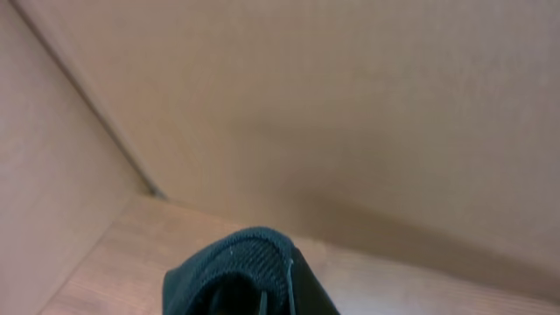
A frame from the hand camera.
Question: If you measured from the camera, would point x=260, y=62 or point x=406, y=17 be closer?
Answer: point x=406, y=17

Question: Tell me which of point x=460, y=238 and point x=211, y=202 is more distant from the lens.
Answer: point x=211, y=202

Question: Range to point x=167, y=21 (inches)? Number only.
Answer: 12.6

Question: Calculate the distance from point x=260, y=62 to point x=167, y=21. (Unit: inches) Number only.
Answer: 4.5

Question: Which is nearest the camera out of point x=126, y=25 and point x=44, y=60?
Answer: point x=126, y=25

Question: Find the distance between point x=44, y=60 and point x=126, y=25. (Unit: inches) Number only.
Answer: 8.3

